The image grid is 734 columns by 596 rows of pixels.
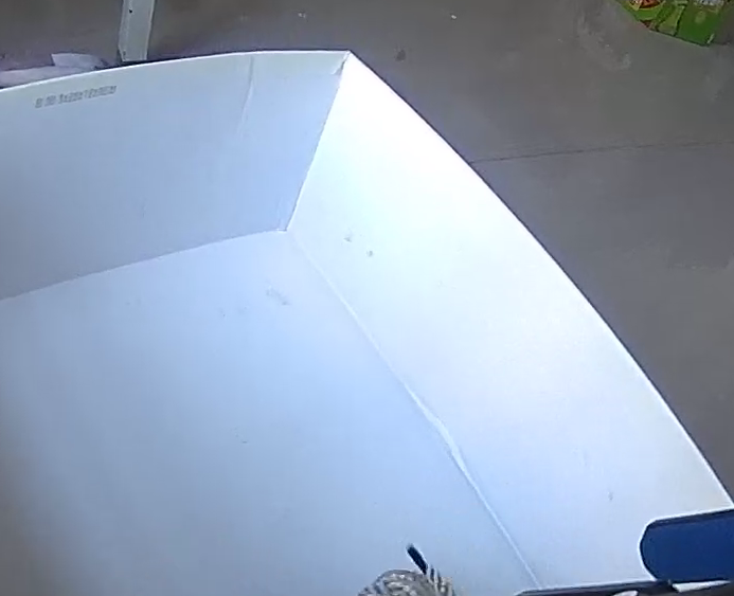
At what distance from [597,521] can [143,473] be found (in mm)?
178

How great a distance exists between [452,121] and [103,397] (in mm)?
699

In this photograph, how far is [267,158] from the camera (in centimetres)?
34.9

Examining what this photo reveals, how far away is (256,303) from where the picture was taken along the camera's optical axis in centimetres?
35.8

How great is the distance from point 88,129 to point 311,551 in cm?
18.3

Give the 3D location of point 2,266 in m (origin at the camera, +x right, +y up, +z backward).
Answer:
(-0.150, 0.018, -0.307)

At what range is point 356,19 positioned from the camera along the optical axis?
3.367 feet

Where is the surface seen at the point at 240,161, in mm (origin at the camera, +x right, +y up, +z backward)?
(-53, 61, -342)

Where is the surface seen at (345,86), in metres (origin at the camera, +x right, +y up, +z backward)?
(-0.006, 0.094, -0.339)

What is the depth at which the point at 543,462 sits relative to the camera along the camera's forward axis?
30.8 cm

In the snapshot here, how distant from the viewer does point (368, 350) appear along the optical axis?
364 millimetres

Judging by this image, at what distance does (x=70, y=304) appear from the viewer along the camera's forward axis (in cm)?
32.6

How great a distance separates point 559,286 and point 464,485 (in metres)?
0.10

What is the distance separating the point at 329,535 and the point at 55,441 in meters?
0.11

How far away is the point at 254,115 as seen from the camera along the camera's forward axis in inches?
12.84

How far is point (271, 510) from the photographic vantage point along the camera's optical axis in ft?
0.96

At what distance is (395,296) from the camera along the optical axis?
13.88 inches

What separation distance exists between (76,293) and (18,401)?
0.205 feet

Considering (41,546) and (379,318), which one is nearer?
(41,546)
